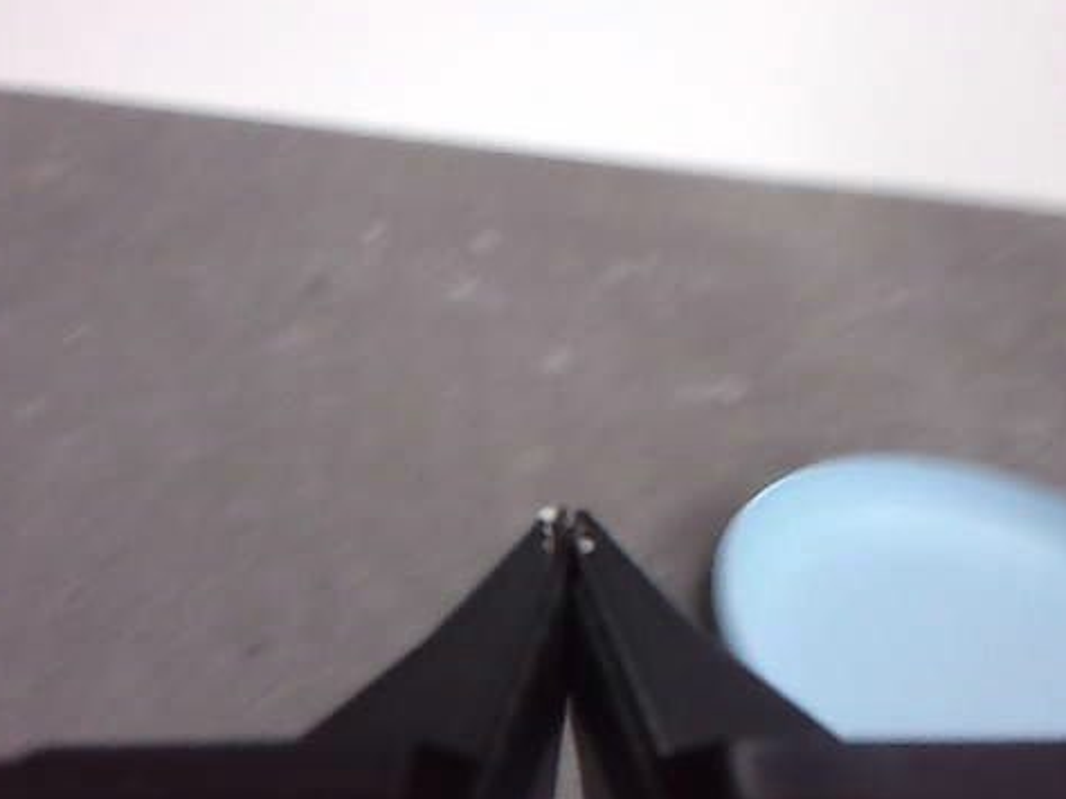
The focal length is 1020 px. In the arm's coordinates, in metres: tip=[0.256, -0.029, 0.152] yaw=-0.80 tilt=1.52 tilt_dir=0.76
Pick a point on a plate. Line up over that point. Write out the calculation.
Plate: pixel (965, 620)
Spot straight below the gripper: below the image
Error right in the image ≈ 0.164 m
Error up in the image ≈ 0.176 m
Image right, in the arm's axes = (cos(yaw), sin(yaw)) = (cos(-0.80), sin(-0.80)) = (0.697, -0.717)
Image up, in the arm's axes = (-sin(yaw), cos(yaw)) = (0.717, 0.697)
Move = error right × image right + error up × image up = 0.164 × (0.697, -0.717) + 0.176 × (0.717, 0.697) = (0.240, 0.005) m
New position = tip + move = (0.256, -0.029) + (0.240, 0.005) = (0.496, -0.024) m
Distance to move = √(0.240² + 0.005²) = 0.240 m
Lined up already (within 0.02 m)? 0.240 ≥ 0.02, so no
